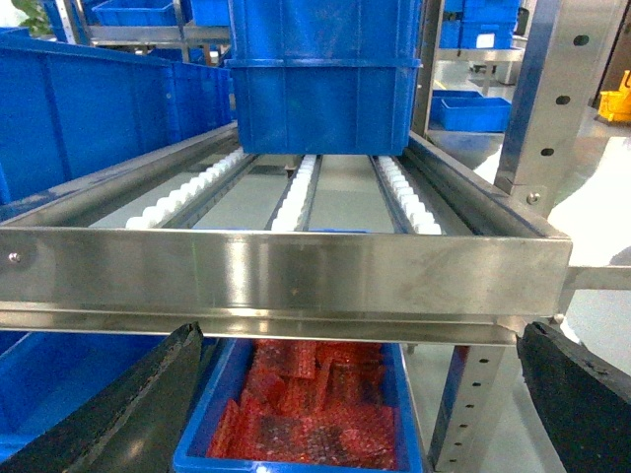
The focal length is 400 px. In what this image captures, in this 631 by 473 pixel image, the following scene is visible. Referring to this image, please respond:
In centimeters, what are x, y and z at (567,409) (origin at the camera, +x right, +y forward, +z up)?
(5.1, 8.2, -3.4)

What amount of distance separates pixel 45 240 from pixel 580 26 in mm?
471

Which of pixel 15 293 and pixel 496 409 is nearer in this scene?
pixel 15 293

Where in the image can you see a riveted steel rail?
(287,277)

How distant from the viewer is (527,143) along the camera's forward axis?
385 millimetres

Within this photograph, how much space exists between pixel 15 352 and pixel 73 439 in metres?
0.934

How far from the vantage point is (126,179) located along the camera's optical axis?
19.92 inches

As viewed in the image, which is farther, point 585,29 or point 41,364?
point 41,364

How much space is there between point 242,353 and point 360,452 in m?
0.334

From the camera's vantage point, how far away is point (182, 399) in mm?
91

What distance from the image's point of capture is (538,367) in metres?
0.092

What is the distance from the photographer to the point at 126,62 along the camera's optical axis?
23.75 inches

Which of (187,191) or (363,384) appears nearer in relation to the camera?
(187,191)

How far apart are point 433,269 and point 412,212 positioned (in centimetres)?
15.3

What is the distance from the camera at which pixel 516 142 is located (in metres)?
0.399

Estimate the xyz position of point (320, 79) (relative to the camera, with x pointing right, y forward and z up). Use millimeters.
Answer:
(-2, 709, 299)

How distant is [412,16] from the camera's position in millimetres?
658

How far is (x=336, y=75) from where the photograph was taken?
70.3cm
